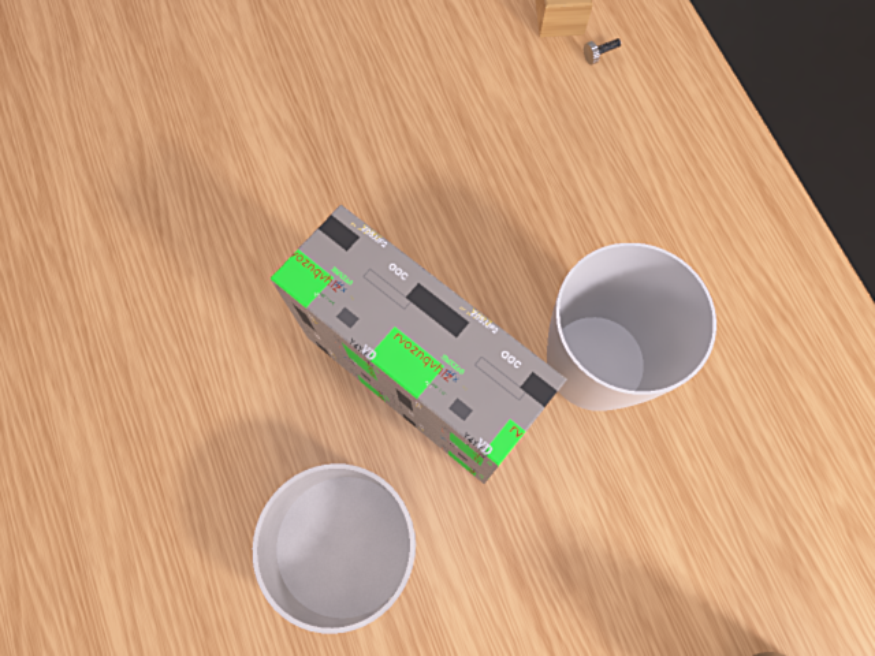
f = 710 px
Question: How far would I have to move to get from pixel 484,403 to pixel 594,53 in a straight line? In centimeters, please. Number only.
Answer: 27.3

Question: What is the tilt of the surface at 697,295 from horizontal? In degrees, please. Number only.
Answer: 88

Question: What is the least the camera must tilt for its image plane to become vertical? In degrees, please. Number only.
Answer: 73

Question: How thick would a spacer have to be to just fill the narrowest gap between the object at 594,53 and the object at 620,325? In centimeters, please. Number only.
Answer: 16.9

